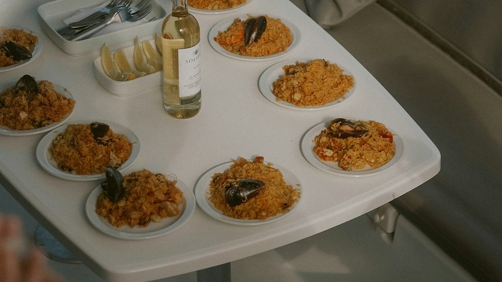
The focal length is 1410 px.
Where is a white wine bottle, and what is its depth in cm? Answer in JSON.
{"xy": [181, 55], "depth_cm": 234.1}
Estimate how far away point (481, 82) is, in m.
3.108
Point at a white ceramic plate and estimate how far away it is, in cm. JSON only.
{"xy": [140, 229], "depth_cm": 218.6}
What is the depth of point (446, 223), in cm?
267.9
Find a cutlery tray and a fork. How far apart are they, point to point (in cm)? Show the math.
Cutlery tray: at (89, 0), depth: about 272.8 cm
Fork: at (114, 18), depth: about 266.5 cm
Gap across the image: about 6.9 cm
Depth gap = 272.8 - 266.5 = 6.3 cm
Total distance = sqrt(gap across the image^2 + depth gap^2) = sqrt(6.9^2 + 6.3^2) = 9.3 cm
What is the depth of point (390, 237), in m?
2.963
